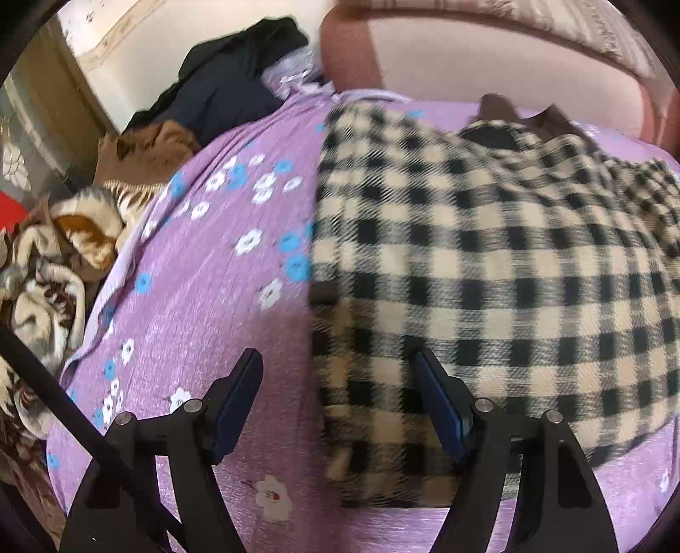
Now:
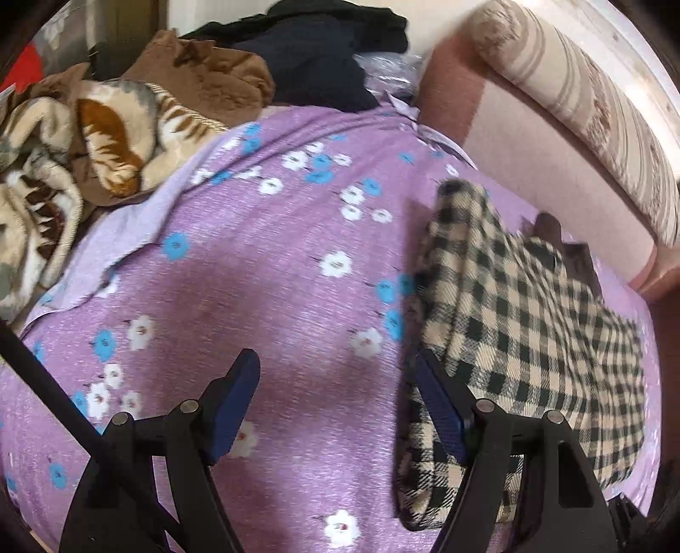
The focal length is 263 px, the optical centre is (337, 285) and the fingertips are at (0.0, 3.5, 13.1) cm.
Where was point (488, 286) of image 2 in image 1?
[390, 182]
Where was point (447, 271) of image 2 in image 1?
[331, 187]
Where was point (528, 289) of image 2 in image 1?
[467, 165]
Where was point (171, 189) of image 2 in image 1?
[129, 245]
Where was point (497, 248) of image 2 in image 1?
[410, 145]
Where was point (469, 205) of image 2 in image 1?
[353, 122]
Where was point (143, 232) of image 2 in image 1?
[113, 281]
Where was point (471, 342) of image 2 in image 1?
[365, 247]
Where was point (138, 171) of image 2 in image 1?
[113, 246]
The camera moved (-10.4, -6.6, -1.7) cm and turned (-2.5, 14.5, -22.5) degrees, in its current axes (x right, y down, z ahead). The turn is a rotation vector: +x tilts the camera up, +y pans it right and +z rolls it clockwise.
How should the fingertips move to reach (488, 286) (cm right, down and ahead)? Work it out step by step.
Match in image 1: (390, 182)
Lens distortion: too large to triangulate
Estimated depth ≈ 19.2 cm
Right of the camera ≈ 12.5 cm
Down from the camera ≈ 0.1 cm
Offset = (right, down, depth) - fingertips = (12.5, 0.1, 19.2) - (0.0, 3.5, 13.1) = (12.5, -3.4, 6.1) cm
Is that point where the fingertips would close? no
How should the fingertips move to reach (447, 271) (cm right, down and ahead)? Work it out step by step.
Match in image 1: (331, 187)
Lens distortion: small
Corrected for the turn = (331, 187) rotated by (2.5, -14.5, 22.5) degrees = (306, 164)
Parallax in x = 306 - 447 = -141 px
Pixels from centre = 306 - 337 = -31 px
Depth = (focal length × move right - pixels from centre × move ahead) / parallax = (263 × (-10.4) - (-31) × (-1.7)) / (-141) = (-2735.2 - 52.7) / (-141) = -2787.9 / (-141) = 19.8 cm
Right of the camera ≈ 8.8 cm
Down from the camera ≈ -1.1 cm
Offset = (right, down, depth) - fingertips = (8.8, -1.1, 19.8) - (0.0, 3.5, 13.1) = (8.8, -4.6, 6.7) cm
Is that point where the fingertips would close? no
